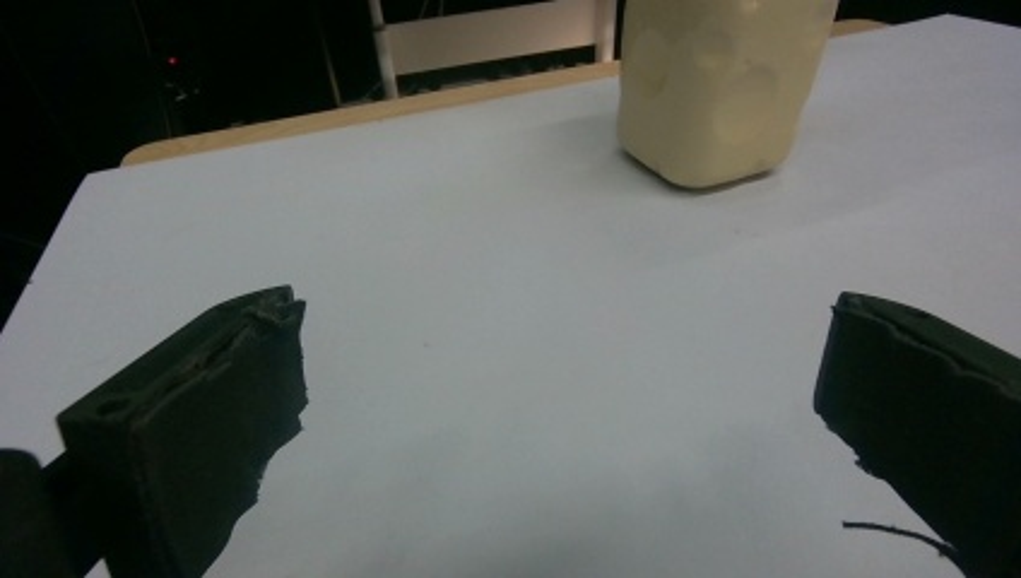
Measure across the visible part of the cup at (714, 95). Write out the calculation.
Physical span ≈ 9.8 cm
Opposite edges: (620, 95), (807, 95)
Apparent span = 807 − 620 = 187 px
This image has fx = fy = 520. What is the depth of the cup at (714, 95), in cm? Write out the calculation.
Distance from the camera = focal length × physical span / apparent span = 520 × 9.8 / 187 = 27.3 cm
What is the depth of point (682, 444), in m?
0.173
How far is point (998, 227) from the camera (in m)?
0.257
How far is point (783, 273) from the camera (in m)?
0.237
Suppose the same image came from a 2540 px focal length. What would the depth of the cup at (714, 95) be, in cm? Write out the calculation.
Distance from the camera = focal length × physical span / apparent span = 2540 × 9.8 / 187 = 133.1 cm
